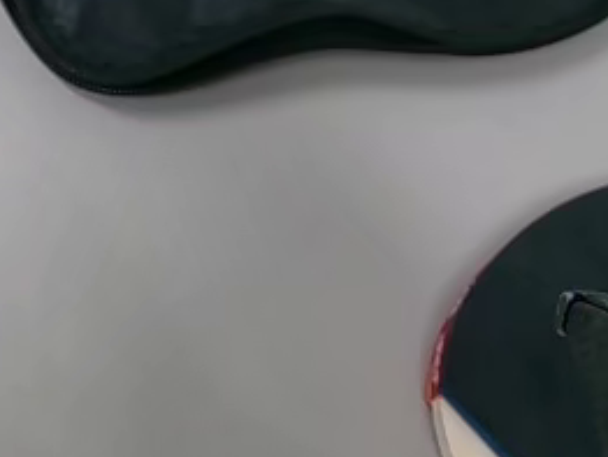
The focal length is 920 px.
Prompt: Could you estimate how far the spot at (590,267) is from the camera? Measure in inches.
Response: 11.9 inches

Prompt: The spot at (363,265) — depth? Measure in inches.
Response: 11.4 inches

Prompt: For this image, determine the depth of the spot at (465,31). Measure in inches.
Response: 13.0 inches

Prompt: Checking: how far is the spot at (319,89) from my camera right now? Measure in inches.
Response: 12.3 inches

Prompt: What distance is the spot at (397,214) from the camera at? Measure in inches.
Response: 11.8 inches

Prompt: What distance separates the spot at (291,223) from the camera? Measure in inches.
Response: 11.3 inches

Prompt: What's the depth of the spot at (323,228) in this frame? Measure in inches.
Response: 11.4 inches

